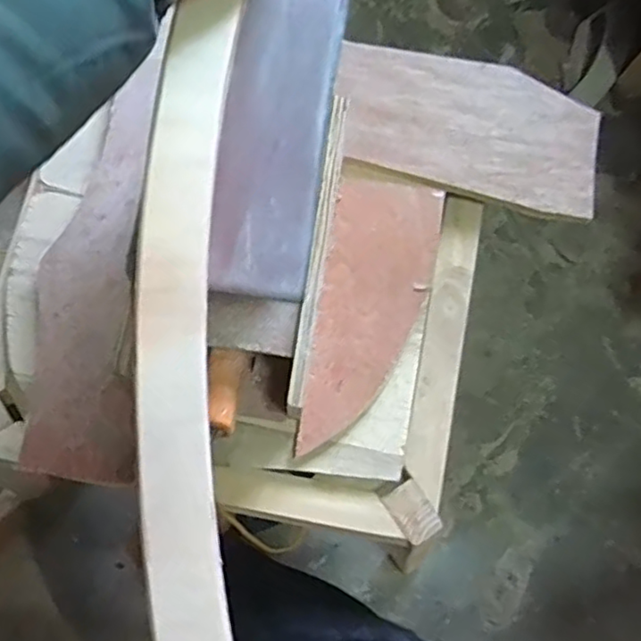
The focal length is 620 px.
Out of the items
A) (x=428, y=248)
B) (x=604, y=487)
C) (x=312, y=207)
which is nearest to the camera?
(x=312, y=207)

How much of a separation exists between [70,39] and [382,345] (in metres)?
0.358

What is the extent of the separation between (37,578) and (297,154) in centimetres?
77.5

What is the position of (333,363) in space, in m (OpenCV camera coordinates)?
(0.011, 0.038, 0.547)

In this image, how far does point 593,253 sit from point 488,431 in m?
0.345

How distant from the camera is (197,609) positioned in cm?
32.5

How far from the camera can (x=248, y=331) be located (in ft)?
1.498

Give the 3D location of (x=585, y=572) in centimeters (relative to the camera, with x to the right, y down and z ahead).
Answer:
(38.3, 36.5, 89.2)

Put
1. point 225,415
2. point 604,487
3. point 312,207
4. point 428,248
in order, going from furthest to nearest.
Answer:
point 604,487, point 428,248, point 225,415, point 312,207

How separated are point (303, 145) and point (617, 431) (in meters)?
0.756

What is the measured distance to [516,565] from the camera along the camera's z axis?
2.965ft

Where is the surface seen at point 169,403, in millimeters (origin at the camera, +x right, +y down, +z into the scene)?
(-82, 45, 334)

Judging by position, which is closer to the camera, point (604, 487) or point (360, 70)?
point (360, 70)

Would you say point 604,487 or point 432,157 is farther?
point 604,487

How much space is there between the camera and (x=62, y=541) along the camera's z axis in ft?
2.885

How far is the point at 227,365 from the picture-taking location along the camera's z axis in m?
0.472

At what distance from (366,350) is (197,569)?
26.9cm

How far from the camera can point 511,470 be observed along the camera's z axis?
93.4 centimetres

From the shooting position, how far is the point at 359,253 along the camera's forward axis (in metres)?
0.570

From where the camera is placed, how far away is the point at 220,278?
373mm

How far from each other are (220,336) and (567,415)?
0.689 meters

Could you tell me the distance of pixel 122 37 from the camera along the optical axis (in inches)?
11.54

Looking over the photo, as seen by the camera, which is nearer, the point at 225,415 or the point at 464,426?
the point at 225,415
